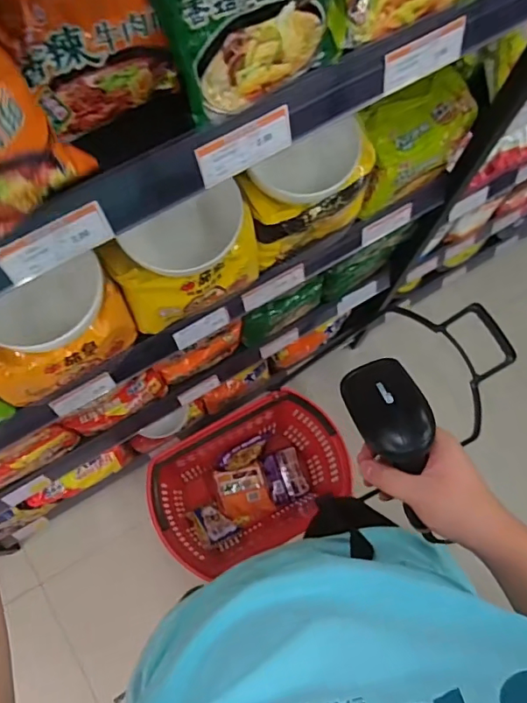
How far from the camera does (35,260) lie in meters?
0.439

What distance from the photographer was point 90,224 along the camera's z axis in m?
0.449

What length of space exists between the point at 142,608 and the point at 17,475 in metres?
0.746

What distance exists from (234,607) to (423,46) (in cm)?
55.2

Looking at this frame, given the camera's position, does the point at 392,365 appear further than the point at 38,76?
Yes

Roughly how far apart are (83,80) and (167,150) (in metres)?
0.079

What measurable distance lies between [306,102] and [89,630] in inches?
58.65

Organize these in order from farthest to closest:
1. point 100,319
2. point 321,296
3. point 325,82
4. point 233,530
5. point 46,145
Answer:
point 233,530 → point 321,296 → point 100,319 → point 325,82 → point 46,145

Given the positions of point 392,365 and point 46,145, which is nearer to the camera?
point 46,145

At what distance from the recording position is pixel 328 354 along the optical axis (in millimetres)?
1664

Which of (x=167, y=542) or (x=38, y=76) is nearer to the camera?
(x=38, y=76)

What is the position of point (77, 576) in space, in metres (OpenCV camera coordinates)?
(-0.548, 0.665, 1.426)

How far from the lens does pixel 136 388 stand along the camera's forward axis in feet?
3.090

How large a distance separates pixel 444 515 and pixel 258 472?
3.369 feet

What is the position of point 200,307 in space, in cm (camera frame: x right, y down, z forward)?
(-9.3, -6.1, 74.0)

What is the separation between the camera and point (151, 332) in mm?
746

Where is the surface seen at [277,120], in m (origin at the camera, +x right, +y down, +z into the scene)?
(0.013, -0.210, 0.482)

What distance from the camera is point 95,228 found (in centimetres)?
45.3

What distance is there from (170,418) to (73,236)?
2.957 feet

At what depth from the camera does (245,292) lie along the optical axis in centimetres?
79.9

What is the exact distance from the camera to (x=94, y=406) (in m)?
0.911

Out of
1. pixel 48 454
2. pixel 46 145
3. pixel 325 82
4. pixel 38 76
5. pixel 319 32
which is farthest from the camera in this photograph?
pixel 48 454

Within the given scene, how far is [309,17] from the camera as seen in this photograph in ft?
1.427
